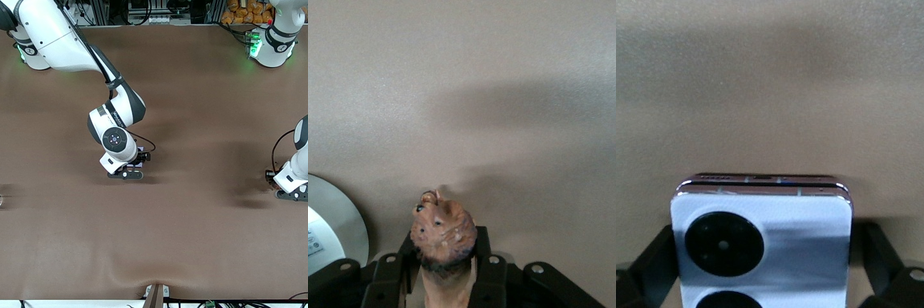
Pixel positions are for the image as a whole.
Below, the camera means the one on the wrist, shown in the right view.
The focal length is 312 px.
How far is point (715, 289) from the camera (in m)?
0.127
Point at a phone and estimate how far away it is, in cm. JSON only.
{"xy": [761, 243], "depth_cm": 11.9}
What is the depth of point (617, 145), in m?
0.129
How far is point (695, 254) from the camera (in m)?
0.120
